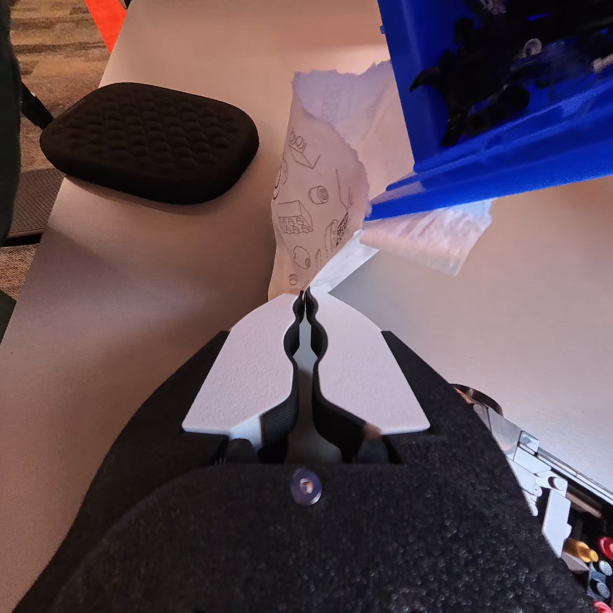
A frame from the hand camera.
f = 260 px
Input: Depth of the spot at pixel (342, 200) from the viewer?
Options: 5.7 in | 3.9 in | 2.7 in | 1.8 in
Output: 3.9 in
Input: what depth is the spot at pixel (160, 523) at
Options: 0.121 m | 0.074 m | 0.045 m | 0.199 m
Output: 0.045 m
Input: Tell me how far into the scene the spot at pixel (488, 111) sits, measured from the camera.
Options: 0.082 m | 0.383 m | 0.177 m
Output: 0.082 m
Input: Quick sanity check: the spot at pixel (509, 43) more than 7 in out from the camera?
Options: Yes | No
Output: No
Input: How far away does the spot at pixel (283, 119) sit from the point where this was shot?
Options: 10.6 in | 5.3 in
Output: 10.6 in
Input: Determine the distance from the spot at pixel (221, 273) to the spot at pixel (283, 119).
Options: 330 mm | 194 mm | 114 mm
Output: 194 mm
